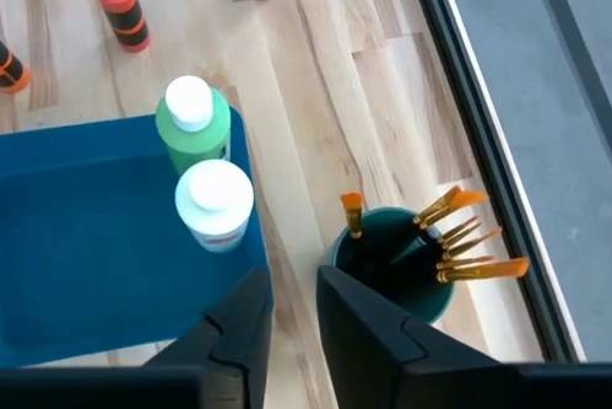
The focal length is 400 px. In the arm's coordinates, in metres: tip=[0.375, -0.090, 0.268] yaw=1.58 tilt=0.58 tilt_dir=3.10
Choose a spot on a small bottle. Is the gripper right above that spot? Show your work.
Small bottle: at (215, 198)
Where the gripper would land: (267, 301)
Gap right in the picture ≈ -0.036 m
Gap up in the picture ≈ 0.054 m
Picture right, in the arm's axes = (cos(yaw), sin(yaw)) = (cos(1.58), sin(1.58)) = (-0.009, 1.000)
Picture up, in the arm's axes = (-sin(yaw), cos(yaw)) = (-1.000, -0.009)
Move = gap right × picture right + gap up × picture up = -0.036 × (-0.009, 1.000) + 0.054 × (-1.000, -0.009) = (-0.054, -0.036) m
New position = tip + move = (0.375, -0.090) + (-0.054, -0.036) = (0.321, -0.126) m
Length of the move = √((-0.054)² + (-0.036)²) = 0.065 m
Lined up (within 0.02 m)? 0.065 ≥ 0.02, so no
